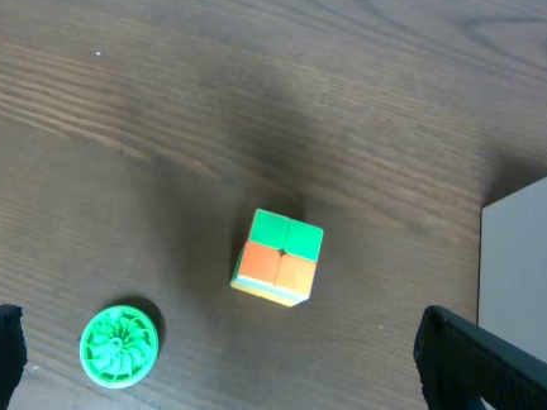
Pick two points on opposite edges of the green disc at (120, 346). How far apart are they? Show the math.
Real span: about 5.1 cm
Opposite edges: (80, 346), (157, 346)
Span in pixels = 157 - 80 = 77 px
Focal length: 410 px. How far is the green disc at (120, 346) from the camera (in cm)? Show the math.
Distance = focal length * real span / span in pixels = 410 * 5.1 / 77 = 27.2 cm
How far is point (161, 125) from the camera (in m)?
0.363
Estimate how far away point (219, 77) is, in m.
0.387
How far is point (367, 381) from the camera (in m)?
0.295
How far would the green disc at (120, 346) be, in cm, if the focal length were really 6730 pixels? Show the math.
Distance = focal length * real span / span in pixels = 6730 * 5.1 / 77 = 445.8 cm
